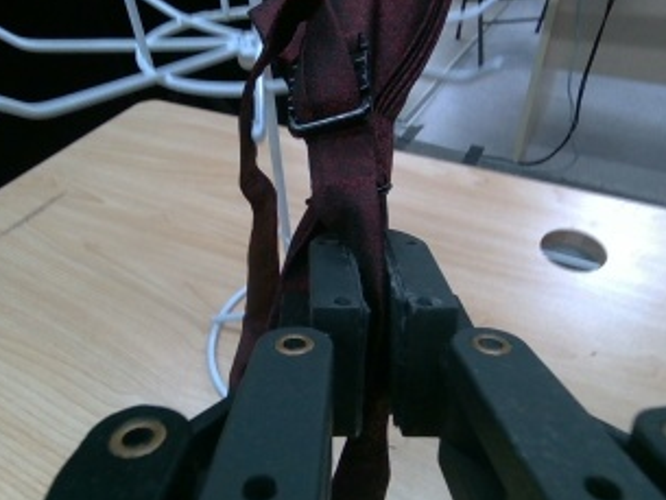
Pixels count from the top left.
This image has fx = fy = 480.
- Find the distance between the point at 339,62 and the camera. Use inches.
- Roughly 3.5in from the viewpoint.
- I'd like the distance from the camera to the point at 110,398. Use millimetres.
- The point at 110,398 sits about 309mm away.
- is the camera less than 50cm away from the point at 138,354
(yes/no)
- Yes.
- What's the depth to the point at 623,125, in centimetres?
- 159.9cm from the camera.
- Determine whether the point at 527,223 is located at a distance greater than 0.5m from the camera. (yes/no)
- No.
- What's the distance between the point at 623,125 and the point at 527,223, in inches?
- Around 59.0in, point to point.
